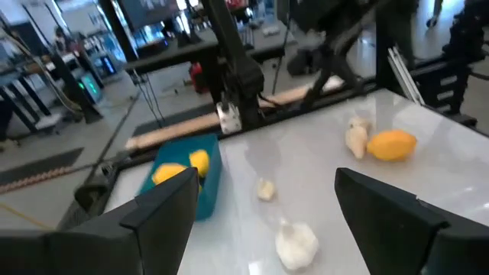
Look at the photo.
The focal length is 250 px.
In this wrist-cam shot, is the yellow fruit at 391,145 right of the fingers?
yes
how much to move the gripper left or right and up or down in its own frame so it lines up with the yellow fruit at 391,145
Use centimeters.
right: 22.9, then down: 9.2
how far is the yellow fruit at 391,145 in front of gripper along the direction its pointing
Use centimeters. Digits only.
28.5
